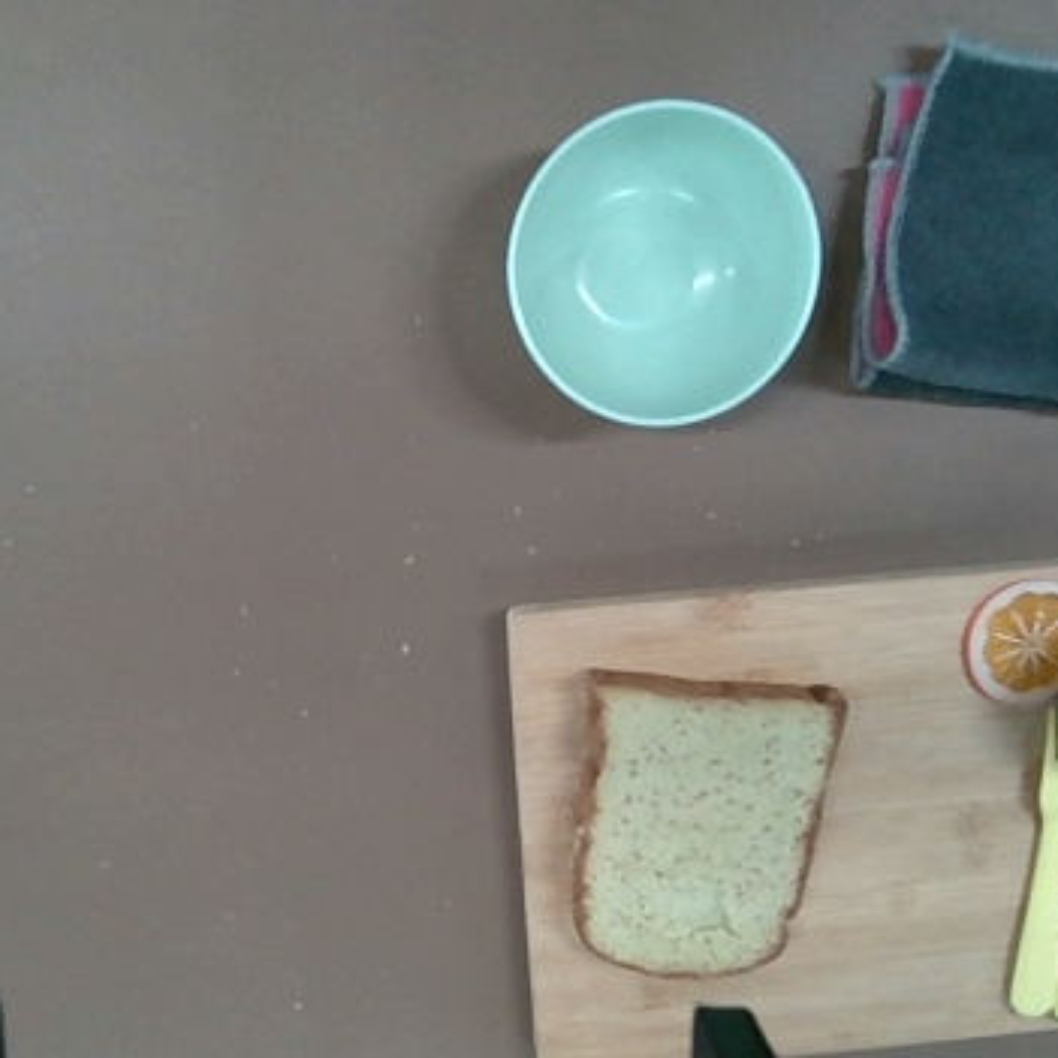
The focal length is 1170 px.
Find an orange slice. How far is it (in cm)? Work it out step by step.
Position in the image: (1026, 640)
Opposite edges: (1029, 580), (1029, 703)
Size in pixels = 703 - 580 = 123 px
Real size ≈ 5.7 cm
Distance = focal length · real size / size in pixels = 1170 · 5.7 / 123 = 54.2 cm
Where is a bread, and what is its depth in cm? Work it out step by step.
Position in the image: (700, 806)
Opposite edges: (575, 819), (816, 835)
Size in pixels = √((816 - 575)² + (835 - 819)²) = 242 px
Real size ≈ 10.9 cm
Distance = focal length · real size / size in pixels = 1170 · 10.9 / 242 = 52.7 cm
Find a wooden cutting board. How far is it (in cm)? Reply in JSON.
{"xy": [905, 920], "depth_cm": 55.8}
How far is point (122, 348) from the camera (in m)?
0.495
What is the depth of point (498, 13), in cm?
46.8
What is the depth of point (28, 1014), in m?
0.571
